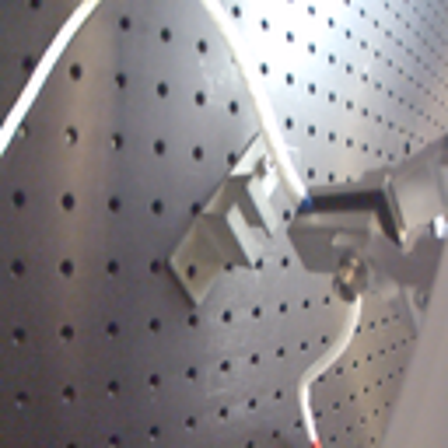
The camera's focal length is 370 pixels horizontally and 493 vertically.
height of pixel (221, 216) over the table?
~24 millimeters

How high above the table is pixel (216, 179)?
~0 millimeters

